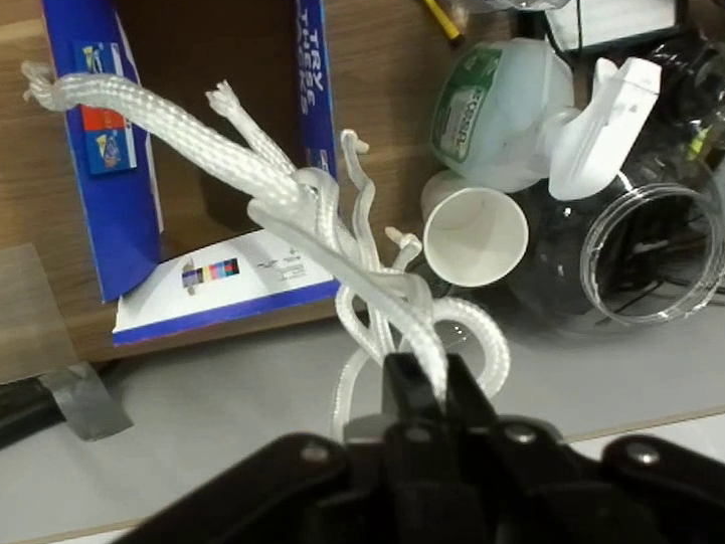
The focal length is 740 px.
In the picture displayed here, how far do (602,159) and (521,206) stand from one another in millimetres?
187

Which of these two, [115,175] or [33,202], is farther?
[33,202]

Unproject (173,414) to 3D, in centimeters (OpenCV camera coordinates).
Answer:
(-17.9, 13.5, 67.8)

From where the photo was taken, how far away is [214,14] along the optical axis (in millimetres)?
643

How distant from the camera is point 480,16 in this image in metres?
0.692

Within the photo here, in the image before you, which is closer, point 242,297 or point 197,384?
point 242,297

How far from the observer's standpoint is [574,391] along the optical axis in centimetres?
65.2

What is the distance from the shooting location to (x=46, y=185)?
0.665m

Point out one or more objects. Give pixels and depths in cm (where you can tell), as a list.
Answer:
- blue side wall (119, 228): 48.1 cm
- clear jar (657, 253)
- paper cup (475, 238): 66.2 cm
- spray bottle (501, 118): 58.2 cm

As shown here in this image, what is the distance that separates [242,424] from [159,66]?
0.328 meters

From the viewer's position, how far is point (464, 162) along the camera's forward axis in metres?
0.621

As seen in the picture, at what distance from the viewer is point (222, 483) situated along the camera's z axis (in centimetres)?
11.0

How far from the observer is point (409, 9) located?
0.681 metres

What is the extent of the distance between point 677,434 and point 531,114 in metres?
0.269

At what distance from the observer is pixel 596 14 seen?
27.18 inches

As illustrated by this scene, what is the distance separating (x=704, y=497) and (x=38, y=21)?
0.654 m

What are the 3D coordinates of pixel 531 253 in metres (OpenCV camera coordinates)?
(0.153, -0.016, 0.695)

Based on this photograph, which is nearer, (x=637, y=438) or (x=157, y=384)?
(x=637, y=438)
